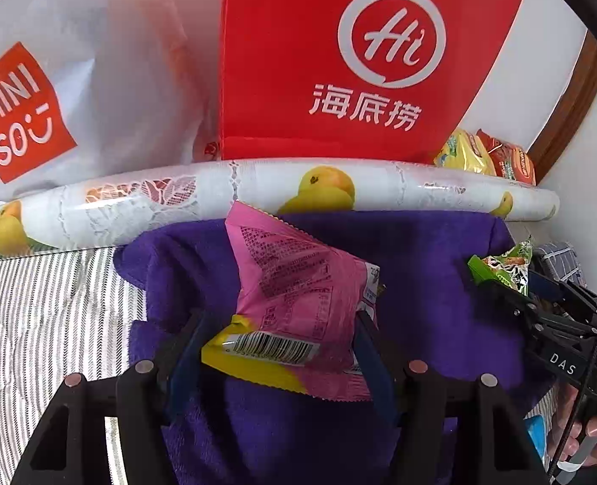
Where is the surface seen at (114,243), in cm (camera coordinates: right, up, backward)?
(-12.7, 0.0, -14.9)

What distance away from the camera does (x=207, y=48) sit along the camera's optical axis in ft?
0.560

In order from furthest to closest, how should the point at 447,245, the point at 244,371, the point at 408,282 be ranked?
the point at 447,245 > the point at 408,282 > the point at 244,371

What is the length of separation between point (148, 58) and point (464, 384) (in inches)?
8.77

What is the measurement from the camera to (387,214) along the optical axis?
196 mm

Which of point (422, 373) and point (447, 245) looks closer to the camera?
point (422, 373)

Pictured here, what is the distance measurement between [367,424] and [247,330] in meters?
0.112

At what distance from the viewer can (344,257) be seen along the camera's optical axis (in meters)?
0.117

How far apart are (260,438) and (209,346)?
7.7 centimetres

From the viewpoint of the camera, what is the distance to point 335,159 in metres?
0.177

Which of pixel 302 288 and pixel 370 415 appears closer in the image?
pixel 302 288

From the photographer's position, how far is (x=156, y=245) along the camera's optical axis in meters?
0.137

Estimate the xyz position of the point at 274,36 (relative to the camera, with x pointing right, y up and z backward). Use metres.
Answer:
(-0.012, 0.125, -0.122)

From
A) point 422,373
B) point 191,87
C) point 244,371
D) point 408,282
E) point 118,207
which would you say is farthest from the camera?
point 408,282

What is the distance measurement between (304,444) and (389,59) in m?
0.257

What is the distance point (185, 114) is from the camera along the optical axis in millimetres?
171

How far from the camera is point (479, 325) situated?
194 millimetres

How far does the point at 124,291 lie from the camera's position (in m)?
0.154

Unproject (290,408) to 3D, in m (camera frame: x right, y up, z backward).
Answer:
(-0.003, -0.100, -0.134)

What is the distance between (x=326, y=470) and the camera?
11.4 cm

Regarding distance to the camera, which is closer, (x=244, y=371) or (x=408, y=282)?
(x=244, y=371)

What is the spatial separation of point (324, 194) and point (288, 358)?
0.105 m

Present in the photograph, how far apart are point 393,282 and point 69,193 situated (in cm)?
25.1
